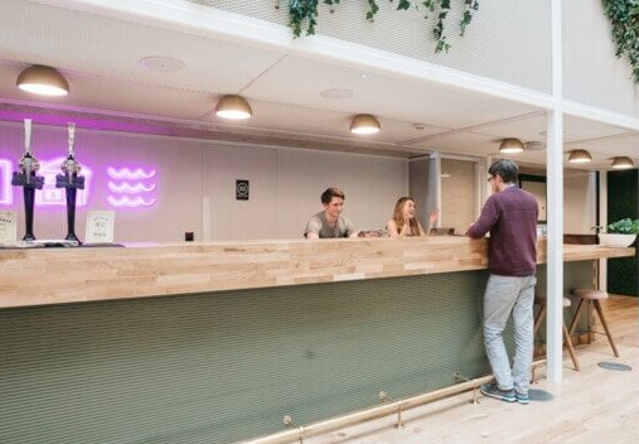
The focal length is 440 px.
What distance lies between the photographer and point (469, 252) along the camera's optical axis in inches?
133

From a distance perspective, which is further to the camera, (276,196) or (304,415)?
(276,196)

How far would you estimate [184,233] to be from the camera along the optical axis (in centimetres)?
507

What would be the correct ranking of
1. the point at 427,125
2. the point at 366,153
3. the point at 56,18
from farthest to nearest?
the point at 366,153 > the point at 427,125 > the point at 56,18

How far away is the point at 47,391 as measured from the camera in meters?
2.13

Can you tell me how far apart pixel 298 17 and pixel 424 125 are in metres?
2.74

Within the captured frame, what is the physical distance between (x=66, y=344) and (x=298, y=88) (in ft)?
7.79

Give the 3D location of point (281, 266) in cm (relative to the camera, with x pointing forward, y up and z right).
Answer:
(256, -26, -21)

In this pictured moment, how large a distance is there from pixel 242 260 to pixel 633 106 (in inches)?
176

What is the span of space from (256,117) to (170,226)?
1.54 m

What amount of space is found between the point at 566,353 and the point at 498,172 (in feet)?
7.85

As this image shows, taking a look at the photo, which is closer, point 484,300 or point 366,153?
point 484,300

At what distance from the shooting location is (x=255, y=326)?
2.65m

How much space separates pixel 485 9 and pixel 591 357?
3.52 m

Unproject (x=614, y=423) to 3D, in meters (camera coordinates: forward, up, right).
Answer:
(2.93, -1.37, 2.01)

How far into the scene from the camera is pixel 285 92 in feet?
12.0

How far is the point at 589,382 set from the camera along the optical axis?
370 cm

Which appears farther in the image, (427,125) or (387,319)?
(427,125)

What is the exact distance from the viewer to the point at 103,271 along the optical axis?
82.4 inches

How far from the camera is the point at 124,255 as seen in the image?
214 centimetres

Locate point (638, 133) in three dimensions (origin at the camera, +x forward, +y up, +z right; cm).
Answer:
(480, 98, 354)

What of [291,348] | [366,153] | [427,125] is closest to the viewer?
[291,348]

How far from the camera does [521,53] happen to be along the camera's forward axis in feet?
11.7
